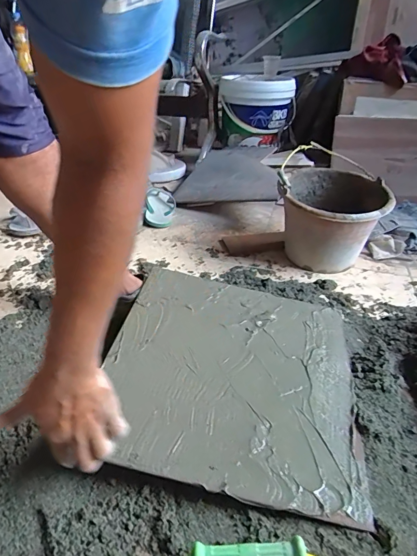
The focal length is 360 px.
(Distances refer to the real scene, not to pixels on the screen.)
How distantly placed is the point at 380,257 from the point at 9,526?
98.3 centimetres

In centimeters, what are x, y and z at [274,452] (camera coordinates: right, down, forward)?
(9.0, 23.8, 49.5)

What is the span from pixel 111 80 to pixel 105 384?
326mm

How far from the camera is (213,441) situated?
492 mm

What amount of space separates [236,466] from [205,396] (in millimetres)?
110

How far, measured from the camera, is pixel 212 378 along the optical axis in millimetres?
575

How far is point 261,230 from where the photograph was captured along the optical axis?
114.6 centimetres

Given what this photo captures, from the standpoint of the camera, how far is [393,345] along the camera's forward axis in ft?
2.30

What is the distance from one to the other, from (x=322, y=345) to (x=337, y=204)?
0.46m

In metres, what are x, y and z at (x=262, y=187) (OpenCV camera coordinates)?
(0.169, -0.283, 1.132)

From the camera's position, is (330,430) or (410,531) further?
(330,430)

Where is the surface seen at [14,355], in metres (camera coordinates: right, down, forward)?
(-0.355, 0.143, 0.665)

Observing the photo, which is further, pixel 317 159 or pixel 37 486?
pixel 317 159

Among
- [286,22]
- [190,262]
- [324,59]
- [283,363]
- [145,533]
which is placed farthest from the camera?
[286,22]

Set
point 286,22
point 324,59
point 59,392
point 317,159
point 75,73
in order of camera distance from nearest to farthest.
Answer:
point 75,73 → point 59,392 → point 317,159 → point 324,59 → point 286,22

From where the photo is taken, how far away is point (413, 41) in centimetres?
151.6

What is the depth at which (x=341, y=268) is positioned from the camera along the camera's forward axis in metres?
0.92

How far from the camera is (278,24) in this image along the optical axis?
2040mm

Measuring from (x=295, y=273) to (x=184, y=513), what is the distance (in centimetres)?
62.4

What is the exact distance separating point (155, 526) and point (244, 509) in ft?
0.37

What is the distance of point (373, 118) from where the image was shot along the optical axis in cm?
133.0

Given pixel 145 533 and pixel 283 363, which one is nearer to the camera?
pixel 145 533

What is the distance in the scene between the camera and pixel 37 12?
198mm
